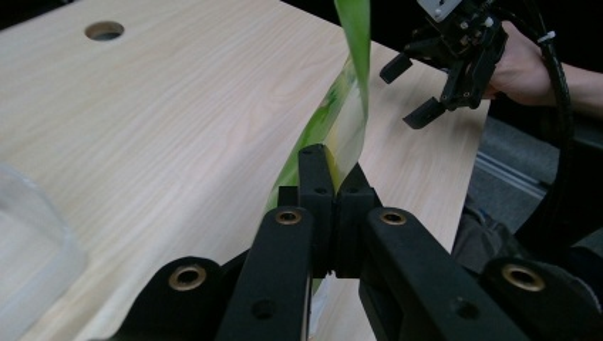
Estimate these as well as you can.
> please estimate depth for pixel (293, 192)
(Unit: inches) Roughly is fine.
4 in
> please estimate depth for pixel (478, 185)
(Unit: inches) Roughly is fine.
49 in
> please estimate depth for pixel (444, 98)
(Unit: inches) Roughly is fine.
12 in
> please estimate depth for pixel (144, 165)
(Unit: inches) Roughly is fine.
12 in
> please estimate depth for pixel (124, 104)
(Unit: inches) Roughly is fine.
14 in
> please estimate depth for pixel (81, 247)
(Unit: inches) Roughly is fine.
10 in
